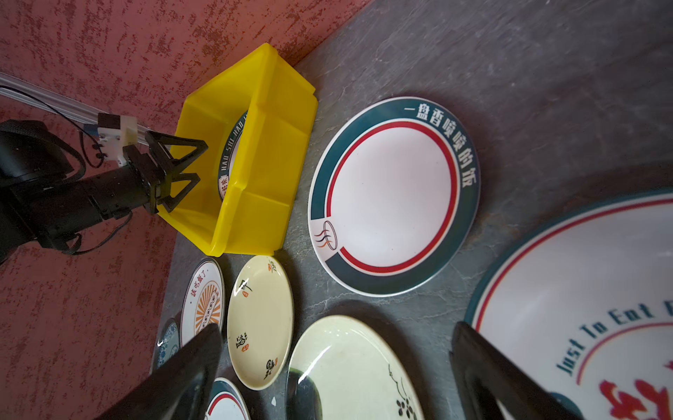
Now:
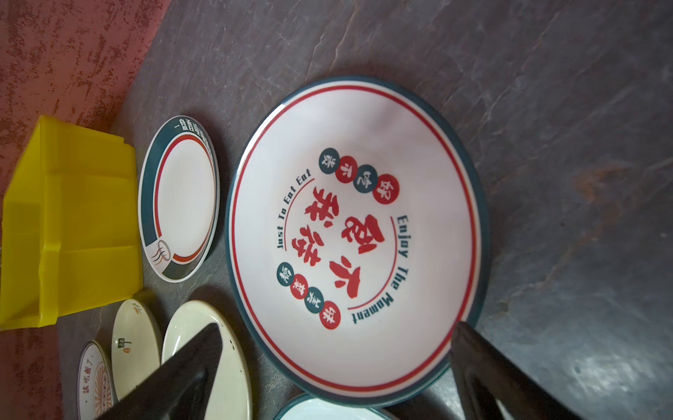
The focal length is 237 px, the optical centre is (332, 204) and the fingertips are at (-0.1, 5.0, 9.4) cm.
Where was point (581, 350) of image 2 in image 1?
out of view
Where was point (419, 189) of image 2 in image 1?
out of view
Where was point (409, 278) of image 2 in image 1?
out of view
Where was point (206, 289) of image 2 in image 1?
[373, 312]
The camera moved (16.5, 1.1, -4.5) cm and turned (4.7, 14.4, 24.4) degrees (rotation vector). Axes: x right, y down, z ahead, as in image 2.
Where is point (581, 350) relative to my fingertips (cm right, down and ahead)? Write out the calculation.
Same point in image 1: out of view, so can't triangulate
Depth by eye: about 10.9 cm
Right of the camera: about 11.5 cm
Down from the camera: about 6.3 cm
Offset = (right, down, depth) - fingertips = (11.5, 6.3, 10.9) - (-0.1, 5.0, 9.4) = (11.6, 1.3, 1.5) cm
Is that point where the fingertips would close? no
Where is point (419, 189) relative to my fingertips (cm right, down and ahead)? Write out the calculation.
Same point in image 1: out of view, so can't triangulate
Depth by eye: about 14.3 cm
Right of the camera = (x - centre x) * depth / focal length = (419 - 332) * 14.3 / 237 = 5.2 cm
Down from the camera = (y - centre y) * depth / focal length = (189 - 204) * 14.3 / 237 = -0.9 cm
Offset = (right, down, depth) - fingertips = (5.2, -0.9, 14.3) - (-0.1, 5.0, 9.4) = (5.3, -5.9, 4.9) cm
Is that point where the fingertips would close? no
